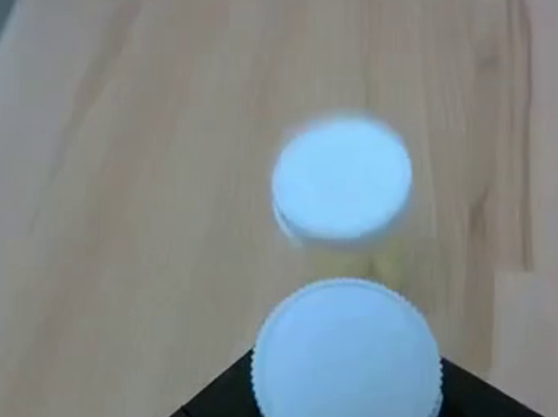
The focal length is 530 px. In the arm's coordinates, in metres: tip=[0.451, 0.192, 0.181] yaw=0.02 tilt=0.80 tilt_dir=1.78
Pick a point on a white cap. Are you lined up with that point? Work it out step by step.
White cap: at (344, 352)
Spot straight below the gripper: (335, 367)
Gap right in the picture ≈ 0.005 m
Gap up in the picture ≈ -0.008 m (as if seen from straight overhead; perspective puts the point's pixel above the landing spot)
Picture right, in the arm's axes = (cos(yaw), sin(yaw)) = (cos(0.02), sin(0.02)) = (1.000, 0.020)
Picture up, in the arm's axes = (-sin(yaw), cos(yaw)) = (-0.020, 1.000)
Move = gap right × picture right + gap up × picture up = 0.005 × (1.000, 0.020) + (-0.008) × (-0.020, 1.000) = (0.005, -0.008) m
Target = tip + move = (0.451, 0.192) + (0.005, -0.008) = (0.456, 0.184) m
Distance to move = √(0.005² + (-0.008)²) = 0.009 m
Lined up (within 0.02 m)? 0.009 < 0.02, so yes
